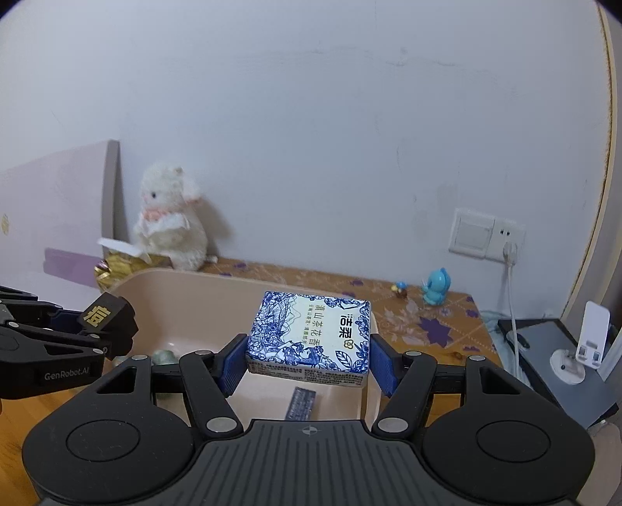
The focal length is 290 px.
(1) A person stands in front of the camera, facing it. Which of their hands, left or right, is farther from the beige bin located at (184,311)?
Solution: left
(2) To centre the beige bin located at (184,311) in a zoomed-in view, which direction should the image itself be dragged, right or left?
Solution: right
